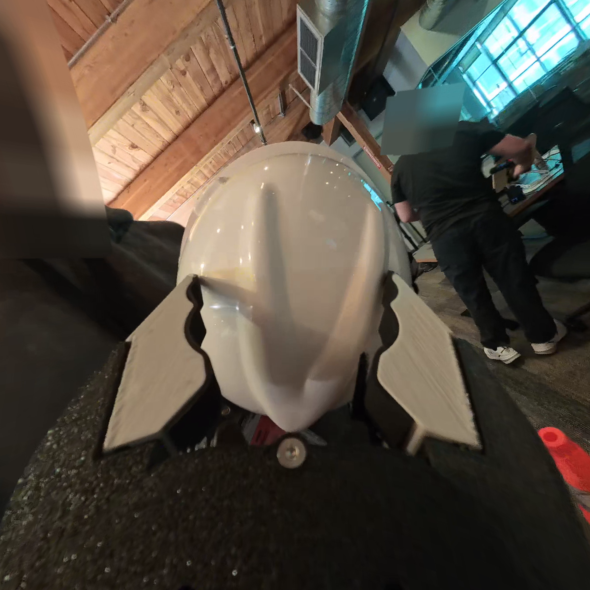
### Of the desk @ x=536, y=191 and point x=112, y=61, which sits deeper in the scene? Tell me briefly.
Of the two, the desk @ x=536, y=191 and point x=112, y=61, the farther is point x=112, y=61.

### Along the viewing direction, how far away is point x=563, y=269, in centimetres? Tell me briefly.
The z-distance from the camera to point x=563, y=269 is 123.3 centimetres.

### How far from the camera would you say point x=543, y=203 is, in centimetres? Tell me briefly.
The z-distance from the camera to point x=543, y=203 is 147.1 centimetres.

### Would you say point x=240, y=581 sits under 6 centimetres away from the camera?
yep

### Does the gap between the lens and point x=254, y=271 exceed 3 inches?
yep

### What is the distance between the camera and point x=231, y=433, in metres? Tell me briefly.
Along the camera's viewing axis, point x=231, y=433 is 0.058 metres out.

